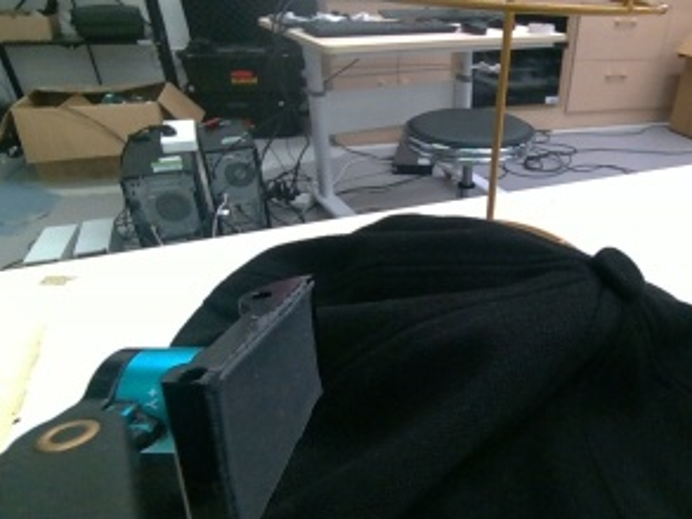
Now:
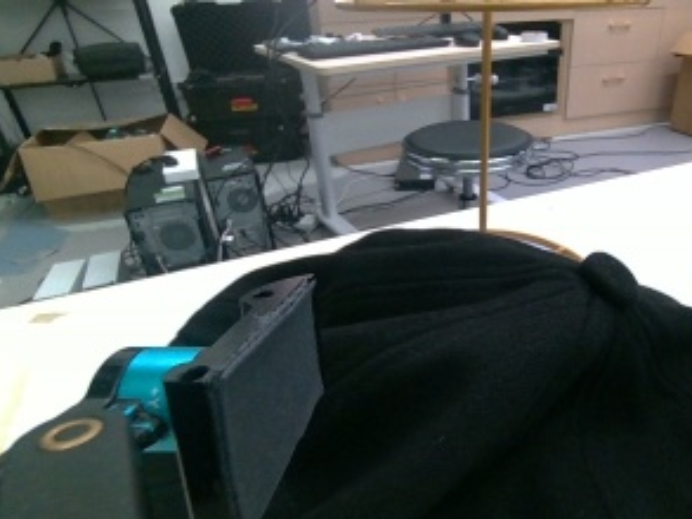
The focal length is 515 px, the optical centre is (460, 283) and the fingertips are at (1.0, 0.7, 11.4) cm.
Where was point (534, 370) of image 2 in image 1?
[544, 353]
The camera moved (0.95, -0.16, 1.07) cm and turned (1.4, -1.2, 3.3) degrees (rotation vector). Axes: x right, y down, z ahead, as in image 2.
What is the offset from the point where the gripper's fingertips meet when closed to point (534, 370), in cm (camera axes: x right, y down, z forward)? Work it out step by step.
Same point in image 1: (544, 353)
Lens distortion: small
Without the rotation = (544, 353) rotated by (-1.4, 1.2, -3.3) degrees = (560, 361)
Parallax in x = 560 - 534 = 26 px
Pixels from centre = 560 - 460 = 100 px
Depth = (focal length * move right - pixels from centre * move ahead) / parallax = (515 * 0.95 - 100 * 1.07) / 26 = (489.25 - 107) / 26 = 382.25 / 26 = 14.7 cm
Right of the camera = (x - centre x) * depth / focal length = (534 - 460) * 14.7 / 515 = 2.1 cm
Down from the camera = (y - centre y) * depth / focal length = (370 - 283) * 14.7 / 515 = 2.5 cm
Offset = (right, down, depth) - fingertips = (2.1, 2.5, 14.7) - (1.0, 0.7, 11.4) = (1.1, 1.8, 3.3) cm
Would closing now pinch that exact spot? no
